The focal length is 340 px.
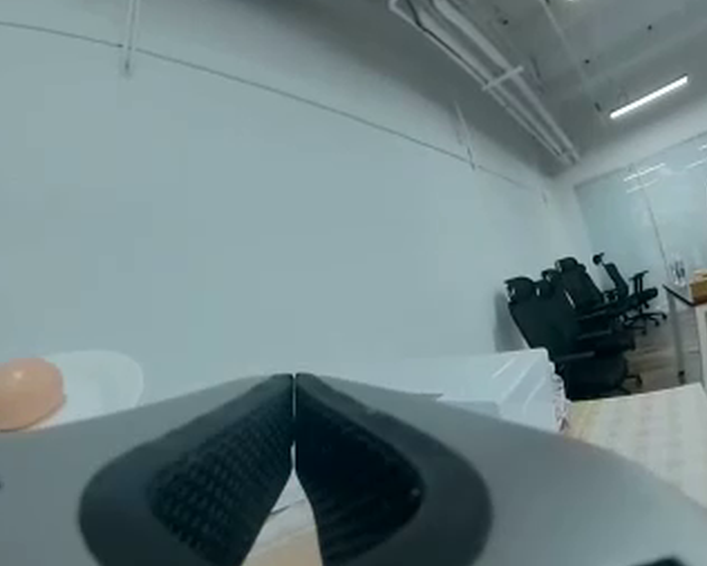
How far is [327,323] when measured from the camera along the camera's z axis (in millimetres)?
1248

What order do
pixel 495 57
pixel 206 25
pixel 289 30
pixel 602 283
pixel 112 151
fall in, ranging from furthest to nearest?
pixel 602 283 > pixel 495 57 > pixel 289 30 > pixel 206 25 > pixel 112 151

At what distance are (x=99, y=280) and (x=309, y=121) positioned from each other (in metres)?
1.084

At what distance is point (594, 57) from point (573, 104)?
0.933 metres

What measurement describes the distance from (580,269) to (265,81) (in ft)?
13.933

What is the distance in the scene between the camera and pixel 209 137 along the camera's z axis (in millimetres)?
1003

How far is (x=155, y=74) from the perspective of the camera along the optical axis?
0.873 m

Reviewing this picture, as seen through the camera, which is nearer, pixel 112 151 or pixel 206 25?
pixel 112 151

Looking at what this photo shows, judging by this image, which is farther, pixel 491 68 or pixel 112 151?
pixel 491 68

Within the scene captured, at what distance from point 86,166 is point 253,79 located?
795 mm

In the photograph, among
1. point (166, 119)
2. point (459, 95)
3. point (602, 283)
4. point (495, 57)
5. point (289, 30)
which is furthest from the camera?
point (602, 283)

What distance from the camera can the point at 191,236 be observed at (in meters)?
0.922

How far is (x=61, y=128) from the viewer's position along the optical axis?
65.6 cm

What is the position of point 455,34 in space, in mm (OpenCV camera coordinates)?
(748, -1611, 1863)

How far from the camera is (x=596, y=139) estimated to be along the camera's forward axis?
172.50 inches

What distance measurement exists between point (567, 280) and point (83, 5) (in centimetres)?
450.6

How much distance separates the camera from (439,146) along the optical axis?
224.1cm

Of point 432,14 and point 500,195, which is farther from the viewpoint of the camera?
point 500,195

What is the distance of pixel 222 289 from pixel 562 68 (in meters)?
4.940

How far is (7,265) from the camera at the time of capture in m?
0.556

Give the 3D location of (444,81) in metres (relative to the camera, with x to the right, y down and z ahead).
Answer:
(0.878, -1.769, 2.687)

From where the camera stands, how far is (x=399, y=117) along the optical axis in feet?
6.365

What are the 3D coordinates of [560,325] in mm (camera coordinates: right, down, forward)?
(1621, 372, 2543)
